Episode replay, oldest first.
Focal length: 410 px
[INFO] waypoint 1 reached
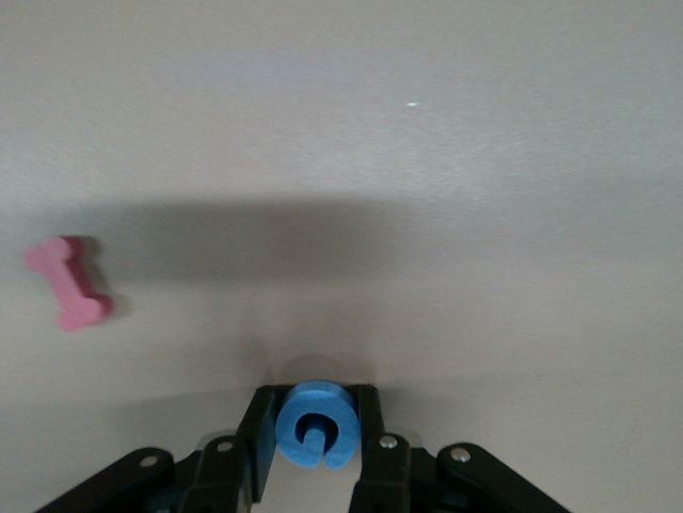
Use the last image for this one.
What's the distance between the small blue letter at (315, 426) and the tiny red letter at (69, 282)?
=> 9.8 centimetres
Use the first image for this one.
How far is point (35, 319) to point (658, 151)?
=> 23.1 centimetres
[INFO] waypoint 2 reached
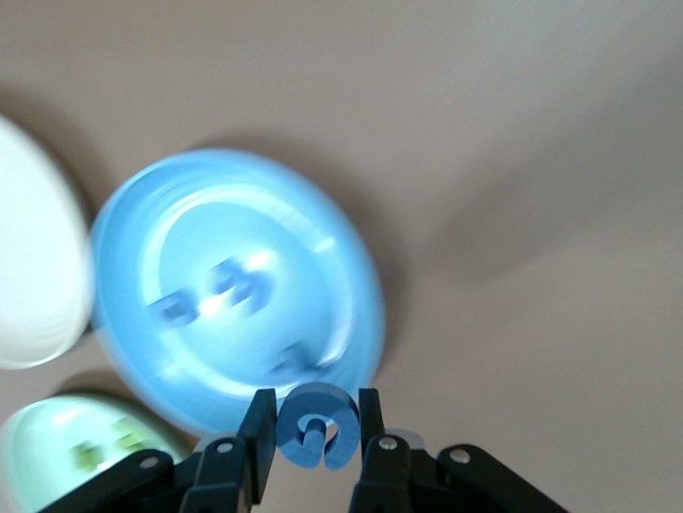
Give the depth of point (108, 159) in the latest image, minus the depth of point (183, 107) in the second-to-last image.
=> 12.5 centimetres
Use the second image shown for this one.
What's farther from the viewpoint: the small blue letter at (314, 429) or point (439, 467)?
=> The small blue letter at (314, 429)
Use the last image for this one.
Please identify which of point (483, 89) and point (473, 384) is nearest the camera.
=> Point (483, 89)
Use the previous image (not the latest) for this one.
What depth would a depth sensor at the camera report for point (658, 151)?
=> 14.5 centimetres
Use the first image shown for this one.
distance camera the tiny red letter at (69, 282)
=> 14.0 centimetres
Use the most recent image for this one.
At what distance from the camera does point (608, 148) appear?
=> 20.3 centimetres
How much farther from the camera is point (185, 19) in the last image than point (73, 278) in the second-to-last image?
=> 8.8 centimetres
